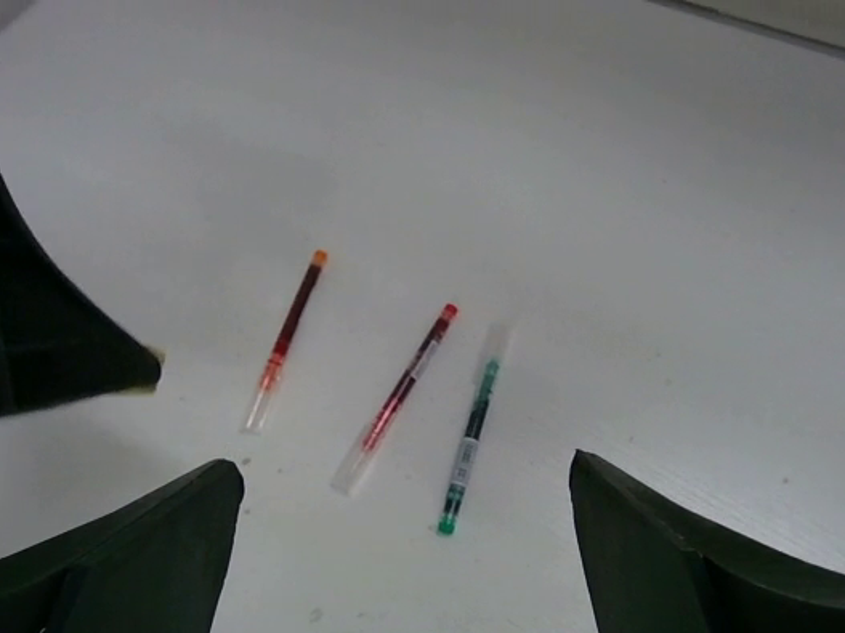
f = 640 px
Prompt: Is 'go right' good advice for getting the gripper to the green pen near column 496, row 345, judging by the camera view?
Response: yes

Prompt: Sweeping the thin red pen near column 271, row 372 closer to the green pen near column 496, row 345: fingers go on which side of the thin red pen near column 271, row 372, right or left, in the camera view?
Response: left

